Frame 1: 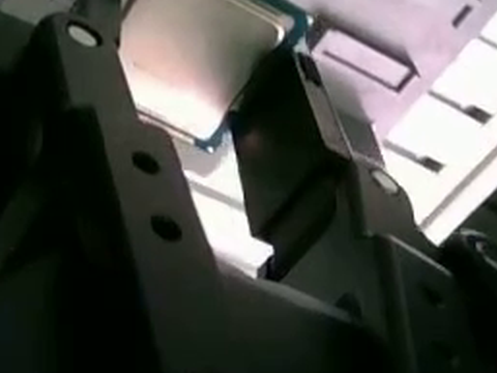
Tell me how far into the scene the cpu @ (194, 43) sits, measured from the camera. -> 14.5 cm
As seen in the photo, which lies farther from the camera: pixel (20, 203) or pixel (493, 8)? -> pixel (493, 8)
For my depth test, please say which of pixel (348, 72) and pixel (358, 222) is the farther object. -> pixel (348, 72)
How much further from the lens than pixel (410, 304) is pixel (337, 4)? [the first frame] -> 28.5 cm
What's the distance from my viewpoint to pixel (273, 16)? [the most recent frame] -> 14.4 cm
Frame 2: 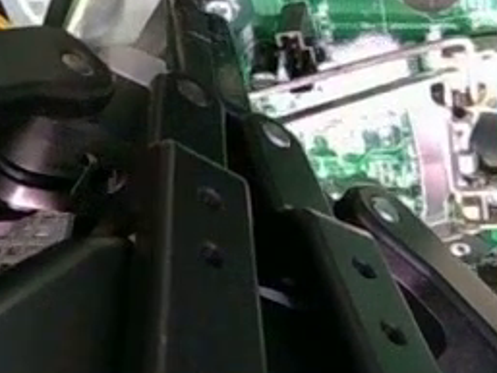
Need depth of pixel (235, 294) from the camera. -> 8.2 cm
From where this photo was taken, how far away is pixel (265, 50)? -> 16.5 cm
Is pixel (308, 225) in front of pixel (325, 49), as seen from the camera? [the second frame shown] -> yes
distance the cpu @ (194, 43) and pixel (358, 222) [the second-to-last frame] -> 5.2 cm
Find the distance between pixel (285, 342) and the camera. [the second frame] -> 9.3 cm
